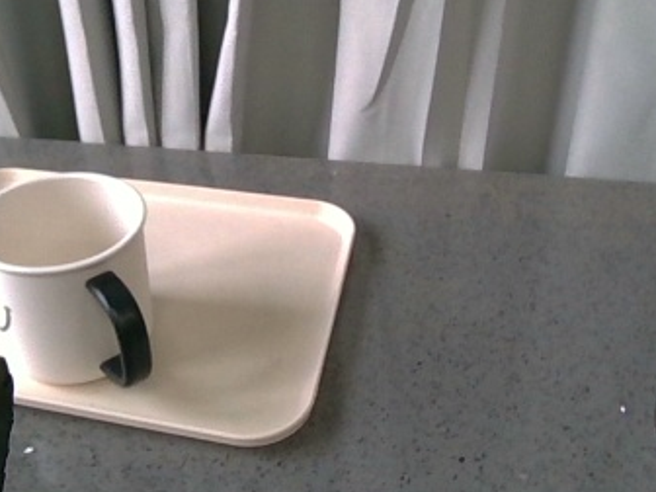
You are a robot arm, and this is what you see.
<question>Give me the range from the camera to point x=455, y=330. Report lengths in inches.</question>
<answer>19 in</answer>
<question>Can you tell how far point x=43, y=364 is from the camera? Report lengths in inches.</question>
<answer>16 in</answer>
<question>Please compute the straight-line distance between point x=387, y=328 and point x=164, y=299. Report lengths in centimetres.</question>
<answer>14 cm</answer>
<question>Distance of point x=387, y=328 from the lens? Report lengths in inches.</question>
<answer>19 in</answer>
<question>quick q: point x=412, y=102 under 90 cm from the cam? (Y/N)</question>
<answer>Y</answer>
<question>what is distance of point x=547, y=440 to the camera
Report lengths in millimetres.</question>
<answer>408 mm</answer>
